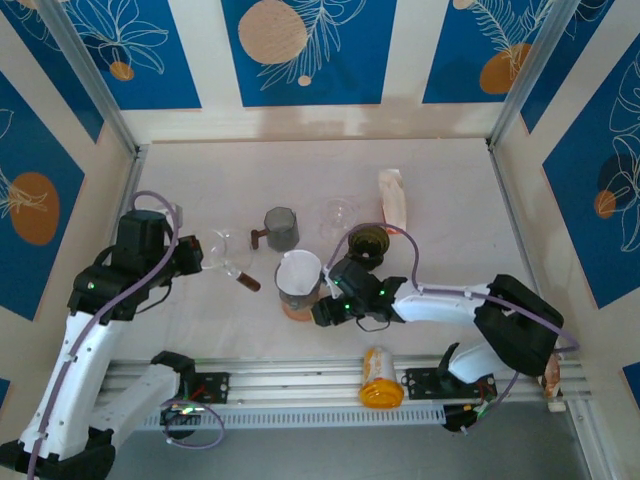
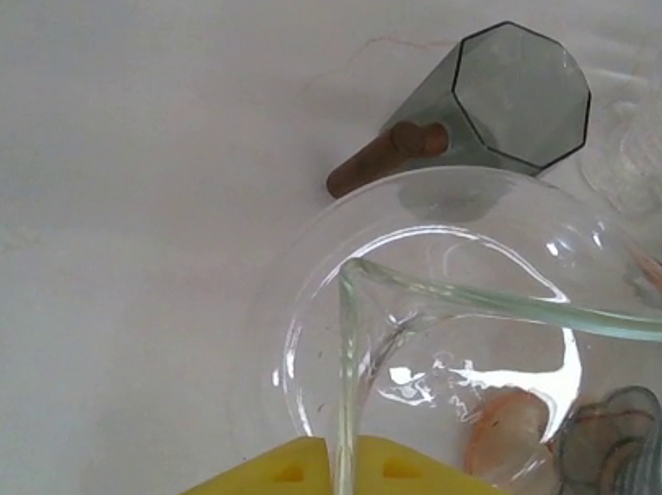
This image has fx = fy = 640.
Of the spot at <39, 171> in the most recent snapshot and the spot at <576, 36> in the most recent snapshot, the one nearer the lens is the spot at <39, 171> in the most recent snapshot.
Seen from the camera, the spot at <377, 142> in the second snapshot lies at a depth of 313 mm.
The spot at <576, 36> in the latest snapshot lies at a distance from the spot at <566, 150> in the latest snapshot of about 194 mm.
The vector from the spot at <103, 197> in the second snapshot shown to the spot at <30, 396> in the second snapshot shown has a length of 108 mm.
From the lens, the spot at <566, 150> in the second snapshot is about 327 mm away.
